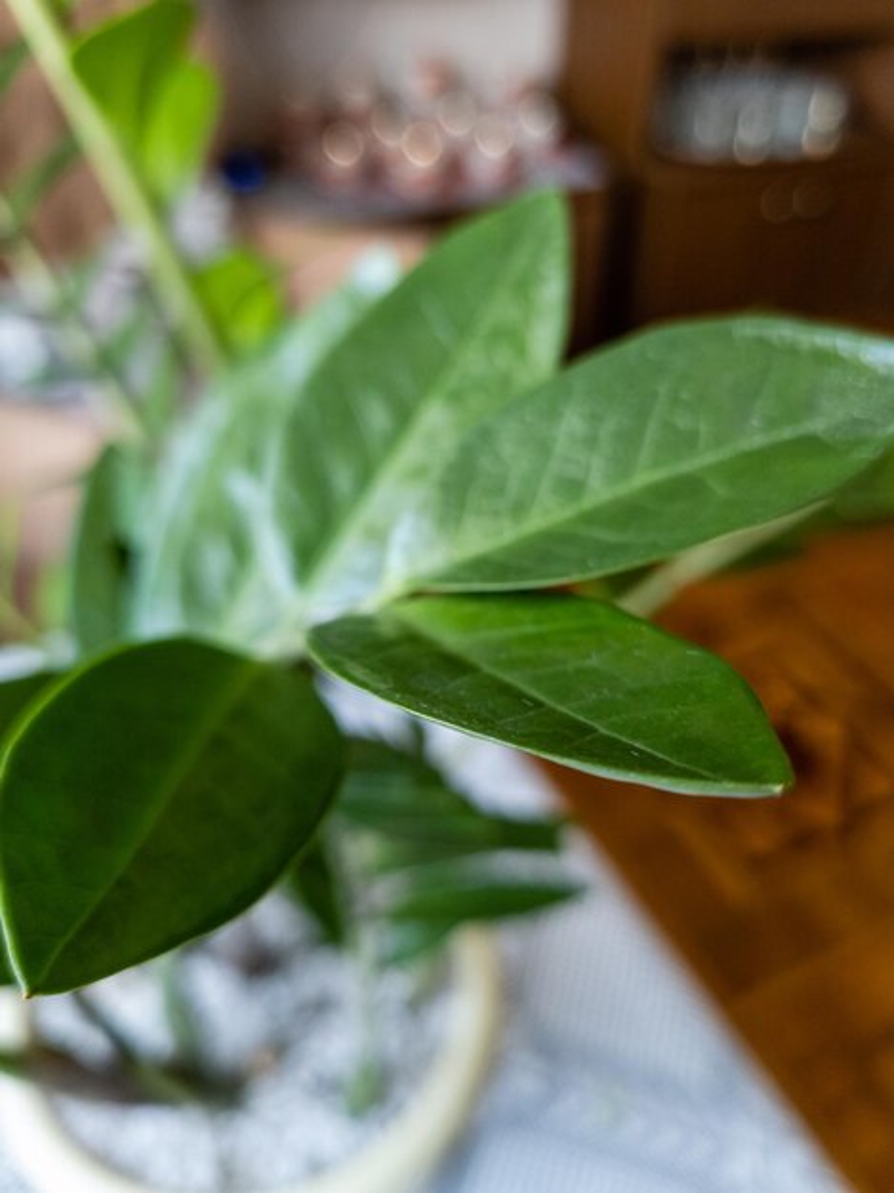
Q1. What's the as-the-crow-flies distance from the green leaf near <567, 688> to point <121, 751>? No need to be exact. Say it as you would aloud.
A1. seven centimetres

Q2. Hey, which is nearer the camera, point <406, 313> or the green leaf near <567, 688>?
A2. the green leaf near <567, 688>

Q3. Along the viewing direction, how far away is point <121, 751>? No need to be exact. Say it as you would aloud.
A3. twenty-two centimetres

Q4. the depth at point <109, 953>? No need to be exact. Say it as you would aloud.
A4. twenty centimetres

